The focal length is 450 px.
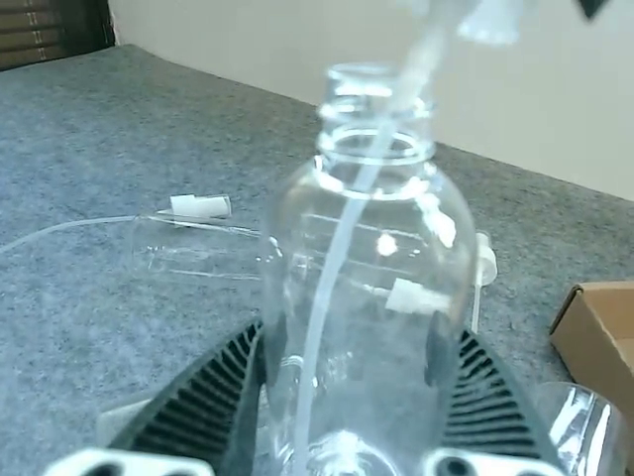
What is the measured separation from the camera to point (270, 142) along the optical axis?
451 millimetres

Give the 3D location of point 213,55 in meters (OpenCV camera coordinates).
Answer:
(-0.153, -0.243, 0.595)

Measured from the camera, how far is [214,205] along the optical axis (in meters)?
0.33

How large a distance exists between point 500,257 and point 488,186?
0.329ft

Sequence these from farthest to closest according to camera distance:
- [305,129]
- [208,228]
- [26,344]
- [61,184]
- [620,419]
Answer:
[305,129] → [61,184] → [208,228] → [26,344] → [620,419]

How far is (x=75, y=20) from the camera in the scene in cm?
64.8

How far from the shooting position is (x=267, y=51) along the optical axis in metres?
0.54

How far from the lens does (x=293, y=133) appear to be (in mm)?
470

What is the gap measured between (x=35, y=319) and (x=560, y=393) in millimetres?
273

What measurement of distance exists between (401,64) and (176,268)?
30.8 cm

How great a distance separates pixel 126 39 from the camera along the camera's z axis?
2.228ft

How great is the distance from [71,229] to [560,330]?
325 millimetres

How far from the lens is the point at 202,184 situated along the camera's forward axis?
1.243 ft

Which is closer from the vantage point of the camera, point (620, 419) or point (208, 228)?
point (620, 419)

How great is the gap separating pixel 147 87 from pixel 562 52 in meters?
0.46

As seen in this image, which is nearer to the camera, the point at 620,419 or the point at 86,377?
the point at 620,419

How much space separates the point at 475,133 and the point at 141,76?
0.42 m

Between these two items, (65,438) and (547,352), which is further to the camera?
(547,352)

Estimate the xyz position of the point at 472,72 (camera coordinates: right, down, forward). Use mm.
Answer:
(135, -155, 421)

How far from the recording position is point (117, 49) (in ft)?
2.20

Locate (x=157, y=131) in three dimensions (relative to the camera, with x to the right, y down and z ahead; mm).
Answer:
(-175, -109, 458)

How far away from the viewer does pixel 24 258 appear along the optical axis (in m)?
0.29

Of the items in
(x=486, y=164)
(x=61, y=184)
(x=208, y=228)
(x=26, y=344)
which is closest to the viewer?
(x=26, y=344)
